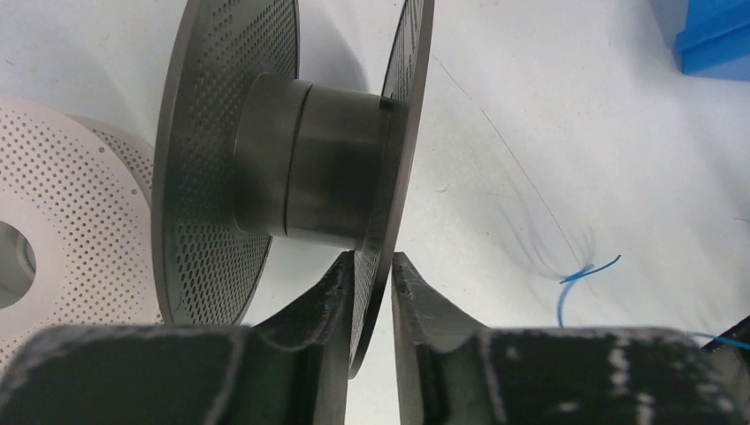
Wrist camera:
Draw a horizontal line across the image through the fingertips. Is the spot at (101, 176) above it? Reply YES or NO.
YES.
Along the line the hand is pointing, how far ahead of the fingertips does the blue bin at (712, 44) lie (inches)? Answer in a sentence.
The approach depth from the fingertips to the blue bin at (712, 44) is about 7.8in.
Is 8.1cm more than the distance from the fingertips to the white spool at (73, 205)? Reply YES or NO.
NO
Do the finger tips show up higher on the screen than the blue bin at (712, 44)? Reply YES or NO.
NO.
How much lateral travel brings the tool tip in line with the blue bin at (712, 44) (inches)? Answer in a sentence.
With respect to the gripper tips, the lateral displacement of the blue bin at (712, 44) is 10.0in right.
